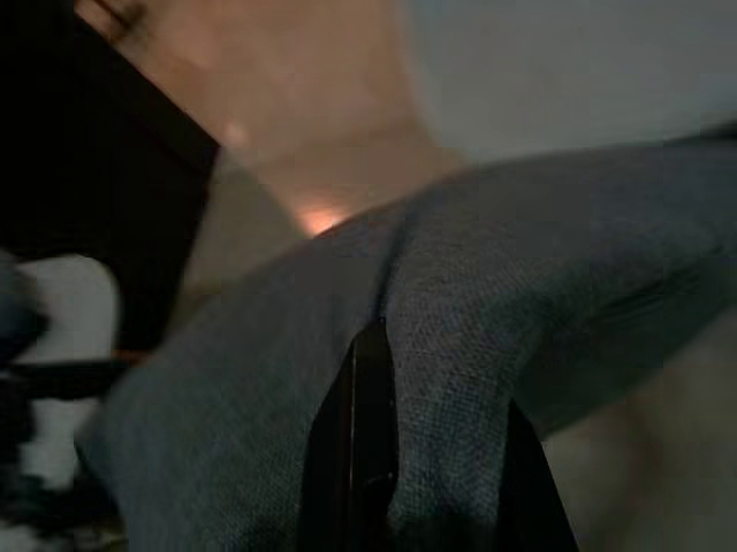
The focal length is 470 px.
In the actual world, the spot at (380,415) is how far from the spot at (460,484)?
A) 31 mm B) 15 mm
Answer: B) 15 mm
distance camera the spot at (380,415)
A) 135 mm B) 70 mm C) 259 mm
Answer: B) 70 mm
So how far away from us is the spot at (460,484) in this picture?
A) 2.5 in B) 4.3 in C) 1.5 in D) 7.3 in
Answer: A) 2.5 in
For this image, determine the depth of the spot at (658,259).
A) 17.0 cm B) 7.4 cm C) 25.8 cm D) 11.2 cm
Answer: D) 11.2 cm
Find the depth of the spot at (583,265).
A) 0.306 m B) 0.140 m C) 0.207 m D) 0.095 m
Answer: D) 0.095 m
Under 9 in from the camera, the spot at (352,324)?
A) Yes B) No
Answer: A) Yes
